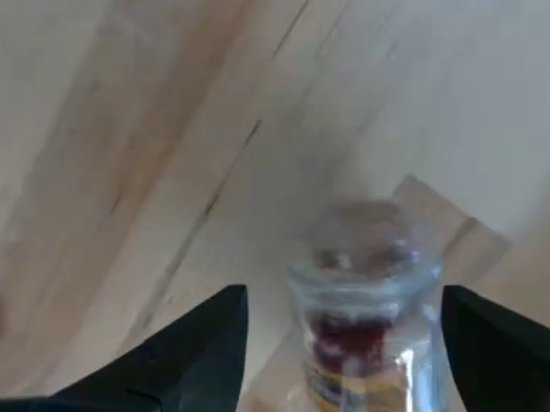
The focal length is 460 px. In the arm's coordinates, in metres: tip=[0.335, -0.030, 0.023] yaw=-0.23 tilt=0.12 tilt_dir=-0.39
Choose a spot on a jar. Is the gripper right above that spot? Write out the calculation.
Jar: at (388, 345)
Spot straight below the gripper: (328, 251)
Offset right in the picture ~ 0.012 m
Offset up in the picture ~ -0.015 m
Picture right, in the arm's axes = (cos(yaw), sin(yaw)) = (cos(-0.23), sin(-0.23)) = (0.974, -0.228)
Picture up, in the arm's axes = (-sin(yaw), cos(yaw)) = (0.228, 0.974)
Move = offset right * picture right + offset up * picture up = 0.012 * (0.974, -0.228) + (-0.015) * (0.228, 0.974) = (0.008, -0.017) m
Target = tip + move = (0.335, -0.030) + (0.008, -0.017) = (0.343, -0.047) m
Distance to move = sqrt(0.008**2 + (-0.017)**2) = 0.019 m
Lined up (within 0.02 m)? 0.019 < 0.02, so yes
